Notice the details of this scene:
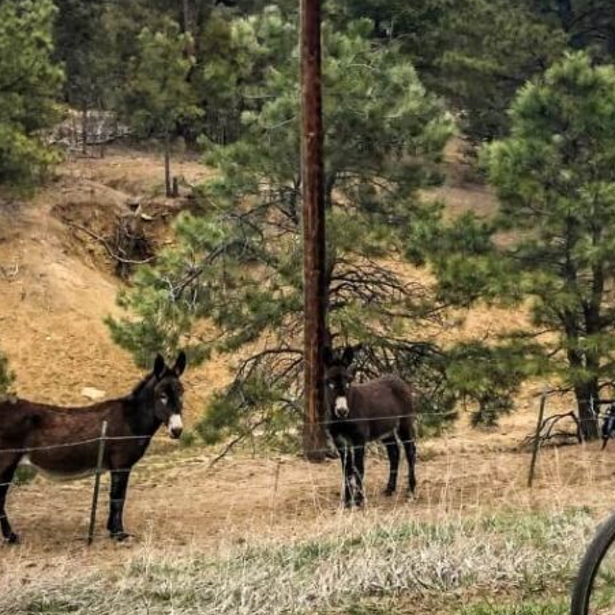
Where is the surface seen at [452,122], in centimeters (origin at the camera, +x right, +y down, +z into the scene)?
(225, -289, 1889)

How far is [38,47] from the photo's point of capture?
1235 inches

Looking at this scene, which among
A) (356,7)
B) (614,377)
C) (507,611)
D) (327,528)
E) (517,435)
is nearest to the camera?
(507,611)

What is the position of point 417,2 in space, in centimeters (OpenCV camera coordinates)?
(340, -940, 3738)

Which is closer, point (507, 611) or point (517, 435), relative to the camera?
point (507, 611)

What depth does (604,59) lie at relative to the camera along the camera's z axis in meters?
37.0

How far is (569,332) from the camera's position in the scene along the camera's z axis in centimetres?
1751

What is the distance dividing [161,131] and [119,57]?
9.17 ft

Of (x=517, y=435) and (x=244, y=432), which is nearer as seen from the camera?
(x=244, y=432)

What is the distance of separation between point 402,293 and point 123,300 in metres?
4.44

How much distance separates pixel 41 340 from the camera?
1188 inches

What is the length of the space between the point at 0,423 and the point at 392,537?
4.64m

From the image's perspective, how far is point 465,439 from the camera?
1966 cm

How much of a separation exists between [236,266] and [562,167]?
4997 millimetres

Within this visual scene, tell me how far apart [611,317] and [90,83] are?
26.0 m

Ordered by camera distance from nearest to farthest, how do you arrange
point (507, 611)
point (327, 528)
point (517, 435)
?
point (507, 611) → point (327, 528) → point (517, 435)

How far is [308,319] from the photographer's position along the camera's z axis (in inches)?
616

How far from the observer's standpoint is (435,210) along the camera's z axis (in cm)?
1860

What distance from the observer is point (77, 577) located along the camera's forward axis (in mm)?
8615

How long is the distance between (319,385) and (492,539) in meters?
7.01

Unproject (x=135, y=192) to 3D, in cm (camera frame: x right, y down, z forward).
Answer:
(-545, -362, 3819)

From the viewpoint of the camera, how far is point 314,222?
52.0 ft

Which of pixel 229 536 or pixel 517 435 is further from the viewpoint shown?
pixel 517 435
